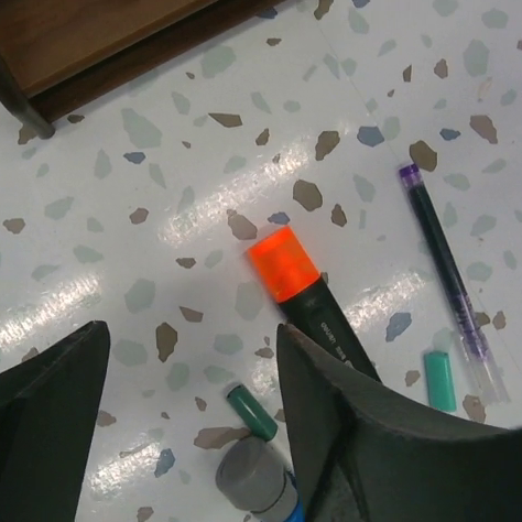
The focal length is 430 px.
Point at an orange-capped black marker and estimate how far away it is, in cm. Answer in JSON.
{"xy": [297, 287], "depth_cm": 22.0}
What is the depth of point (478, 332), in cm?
23.4
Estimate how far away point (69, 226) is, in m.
0.23
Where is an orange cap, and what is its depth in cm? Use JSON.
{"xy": [285, 268], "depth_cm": 22.0}
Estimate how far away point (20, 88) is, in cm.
18.2
